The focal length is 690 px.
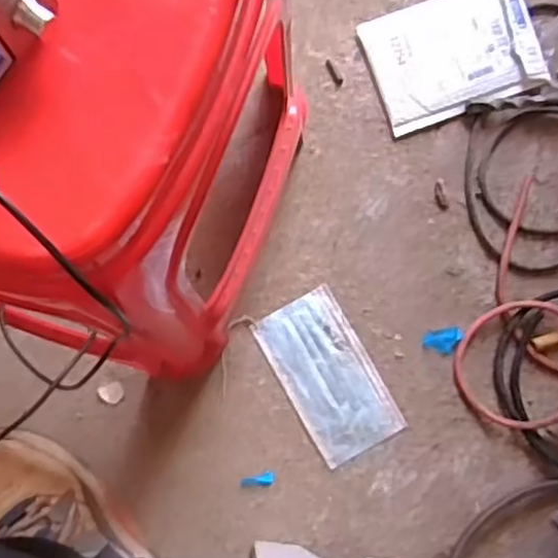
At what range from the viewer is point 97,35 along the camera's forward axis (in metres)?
0.317

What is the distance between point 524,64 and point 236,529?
57.4 centimetres

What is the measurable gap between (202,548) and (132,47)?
53.8 cm

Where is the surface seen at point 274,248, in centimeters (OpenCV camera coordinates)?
(-0.7, -3.2, 73.9)

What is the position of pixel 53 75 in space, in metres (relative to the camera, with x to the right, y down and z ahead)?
(-0.105, -0.094, 0.313)

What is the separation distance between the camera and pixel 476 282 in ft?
2.455

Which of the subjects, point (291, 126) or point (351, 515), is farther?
point (351, 515)

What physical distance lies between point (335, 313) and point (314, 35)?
30.9cm

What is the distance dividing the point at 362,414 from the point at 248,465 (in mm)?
131

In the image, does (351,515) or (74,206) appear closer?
(74,206)

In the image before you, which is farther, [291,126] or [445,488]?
[445,488]

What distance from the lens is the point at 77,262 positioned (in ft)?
1.013

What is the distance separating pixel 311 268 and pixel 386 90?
0.209m

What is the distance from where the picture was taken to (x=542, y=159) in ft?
2.493

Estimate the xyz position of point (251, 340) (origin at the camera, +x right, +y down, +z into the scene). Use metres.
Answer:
(-0.031, 0.065, 0.725)

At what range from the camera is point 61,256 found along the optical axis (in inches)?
11.80

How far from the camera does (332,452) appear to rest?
718 millimetres

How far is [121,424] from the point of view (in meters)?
0.701

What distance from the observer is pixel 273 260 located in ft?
2.425

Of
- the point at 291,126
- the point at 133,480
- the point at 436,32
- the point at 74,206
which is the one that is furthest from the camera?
the point at 436,32

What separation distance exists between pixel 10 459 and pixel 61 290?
1.312 ft

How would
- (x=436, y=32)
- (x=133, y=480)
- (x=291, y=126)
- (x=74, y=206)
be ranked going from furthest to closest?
(x=436, y=32) → (x=133, y=480) → (x=291, y=126) → (x=74, y=206)

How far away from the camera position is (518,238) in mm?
756
